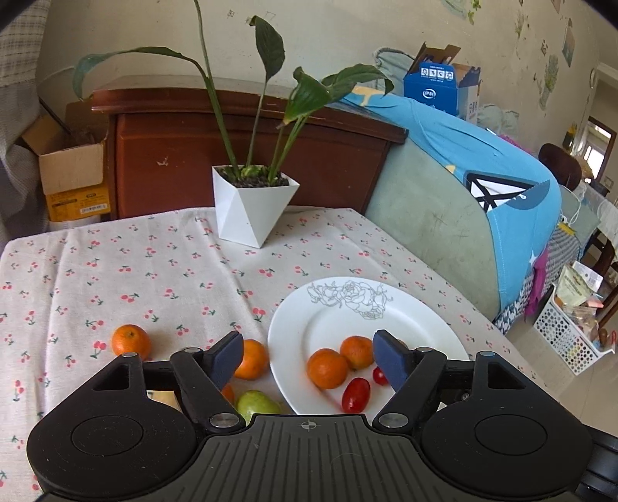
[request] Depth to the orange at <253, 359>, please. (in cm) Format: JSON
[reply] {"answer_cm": 19.8}
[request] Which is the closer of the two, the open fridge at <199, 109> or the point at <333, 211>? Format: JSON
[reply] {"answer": null}
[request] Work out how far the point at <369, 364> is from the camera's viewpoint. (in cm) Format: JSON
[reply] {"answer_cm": 22.2}
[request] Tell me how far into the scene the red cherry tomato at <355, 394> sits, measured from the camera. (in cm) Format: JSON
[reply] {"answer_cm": 19.4}
